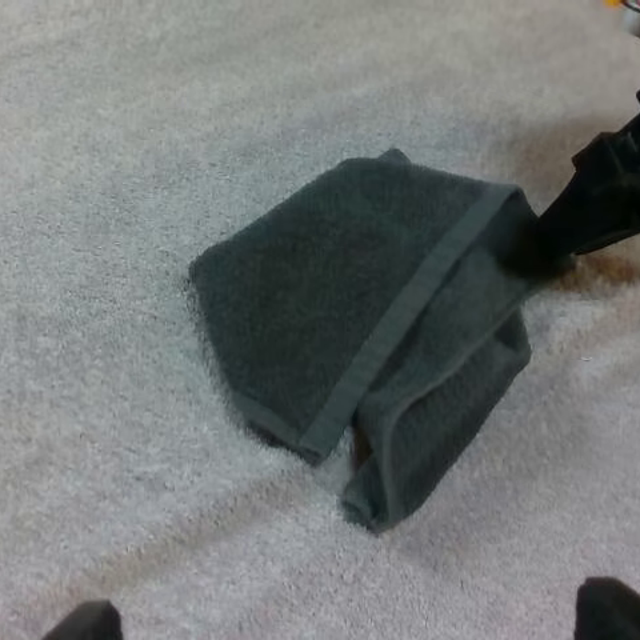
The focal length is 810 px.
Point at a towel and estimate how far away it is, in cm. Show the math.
Position in the image: (363, 306)
Opposite edges: (276, 207), (493, 407)
Span in pixels = sqrt((493 - 276)**2 + (407 - 207)**2) = 295 px
Physical span ~ 15.1 cm
Distance from the camera = focal length * physical span / span in pixels = 810 * 15.1 / 295 = 41.5 cm
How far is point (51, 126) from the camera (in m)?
0.44
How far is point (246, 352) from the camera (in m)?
0.39
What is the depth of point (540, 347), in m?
0.44
